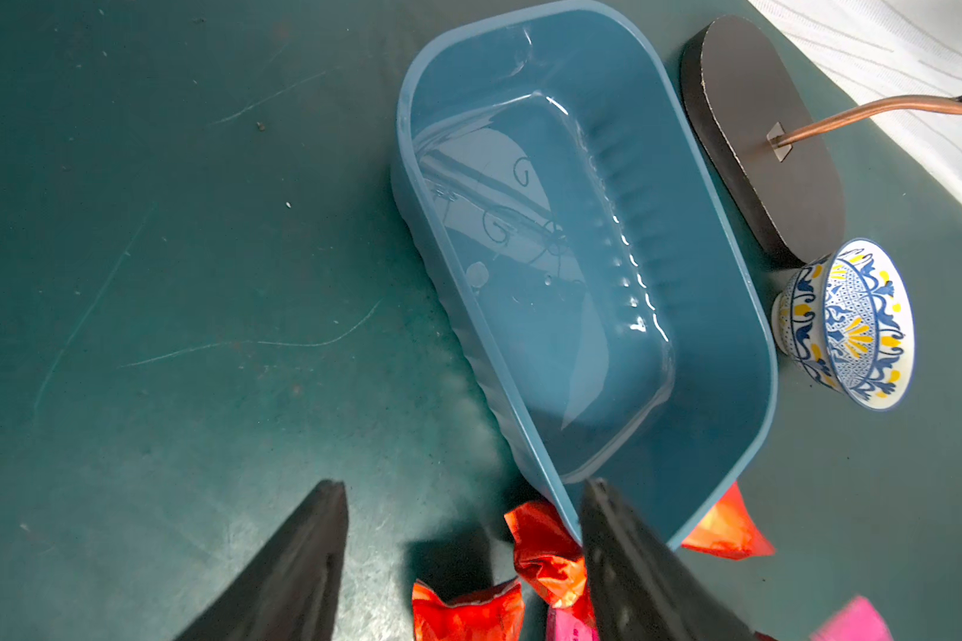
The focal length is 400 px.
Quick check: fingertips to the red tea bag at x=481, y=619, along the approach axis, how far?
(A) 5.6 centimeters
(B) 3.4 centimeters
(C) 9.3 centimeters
(B) 3.4 centimeters
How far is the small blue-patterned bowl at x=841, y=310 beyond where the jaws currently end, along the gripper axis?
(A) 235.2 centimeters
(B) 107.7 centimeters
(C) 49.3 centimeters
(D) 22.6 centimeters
(D) 22.6 centimeters
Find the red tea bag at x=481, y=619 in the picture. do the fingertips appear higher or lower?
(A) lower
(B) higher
(B) higher
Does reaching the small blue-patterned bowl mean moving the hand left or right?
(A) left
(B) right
(B) right
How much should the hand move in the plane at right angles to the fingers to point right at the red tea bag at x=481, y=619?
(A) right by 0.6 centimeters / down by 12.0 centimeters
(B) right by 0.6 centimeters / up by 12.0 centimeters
(A) right by 0.6 centimeters / down by 12.0 centimeters
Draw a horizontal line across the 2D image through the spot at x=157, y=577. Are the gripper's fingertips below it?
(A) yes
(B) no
(B) no
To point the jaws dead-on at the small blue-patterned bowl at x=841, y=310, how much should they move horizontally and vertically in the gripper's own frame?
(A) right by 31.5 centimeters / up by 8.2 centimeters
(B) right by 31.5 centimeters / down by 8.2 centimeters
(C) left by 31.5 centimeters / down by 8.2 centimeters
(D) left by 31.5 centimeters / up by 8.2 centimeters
(B) right by 31.5 centimeters / down by 8.2 centimeters
